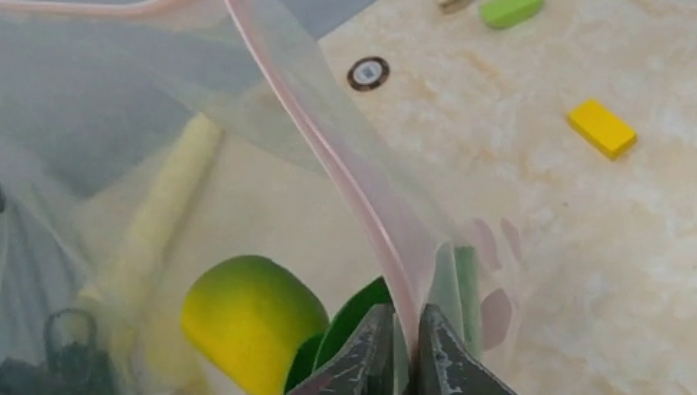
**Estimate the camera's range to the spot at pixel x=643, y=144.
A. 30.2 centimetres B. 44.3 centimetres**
B

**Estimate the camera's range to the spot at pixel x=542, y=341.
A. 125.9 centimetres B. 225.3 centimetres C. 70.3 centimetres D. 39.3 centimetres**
D

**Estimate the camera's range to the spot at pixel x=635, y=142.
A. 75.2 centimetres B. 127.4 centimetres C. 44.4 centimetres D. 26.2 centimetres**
C

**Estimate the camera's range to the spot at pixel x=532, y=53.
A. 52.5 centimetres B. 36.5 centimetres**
A

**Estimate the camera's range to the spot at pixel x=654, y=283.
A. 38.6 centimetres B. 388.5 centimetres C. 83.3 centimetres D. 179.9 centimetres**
A

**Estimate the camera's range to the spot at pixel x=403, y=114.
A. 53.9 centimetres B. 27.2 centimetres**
A

